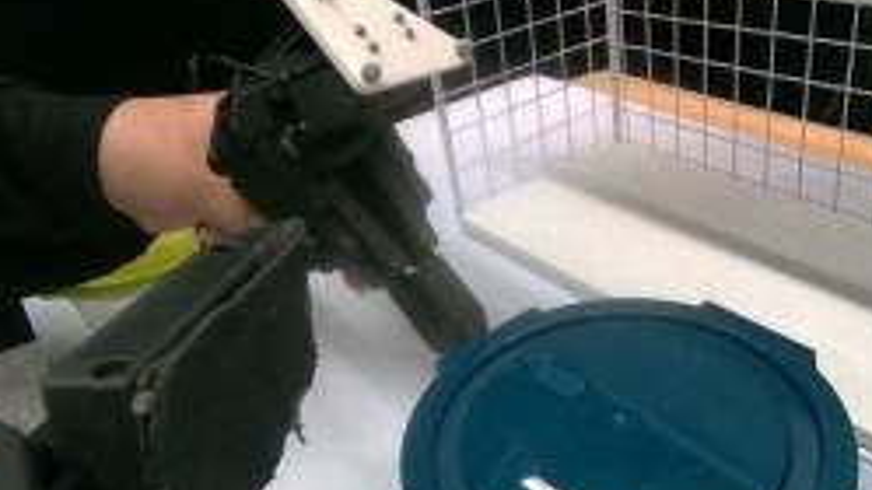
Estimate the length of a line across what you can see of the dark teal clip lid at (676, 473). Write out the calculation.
Physical span ≈ 13.7 cm
Edges: (405, 470), (856, 475)
Apparent span = √((856 − 405)² + (475 − 470)²) = 451 px
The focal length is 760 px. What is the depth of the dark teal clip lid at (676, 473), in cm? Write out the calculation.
Distance = focal length × physical span / apparent span = 760 × 13.7 / 451 = 23.1 cm
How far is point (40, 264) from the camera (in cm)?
35.7
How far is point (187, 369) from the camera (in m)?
0.066
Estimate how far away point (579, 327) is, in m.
0.301
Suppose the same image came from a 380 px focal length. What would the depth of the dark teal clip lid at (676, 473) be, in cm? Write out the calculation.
Distance = focal length × physical span / apparent span = 380 × 13.7 / 451 = 11.5 cm
